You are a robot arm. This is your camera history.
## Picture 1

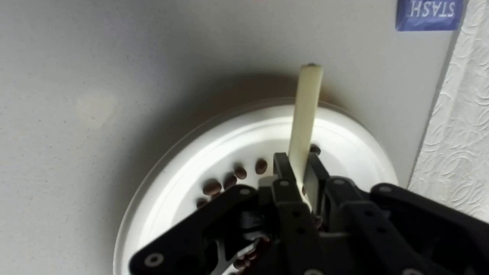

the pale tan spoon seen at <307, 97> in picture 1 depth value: 5in.
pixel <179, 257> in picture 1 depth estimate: 3in.
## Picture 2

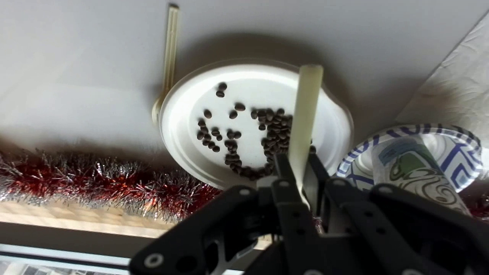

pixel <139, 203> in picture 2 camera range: 16in.
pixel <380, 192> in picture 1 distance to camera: 5in.
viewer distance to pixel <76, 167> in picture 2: 16in.
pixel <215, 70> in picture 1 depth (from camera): 7in.
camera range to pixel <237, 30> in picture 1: 7in.
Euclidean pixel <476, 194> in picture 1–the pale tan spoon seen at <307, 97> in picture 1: 10in.
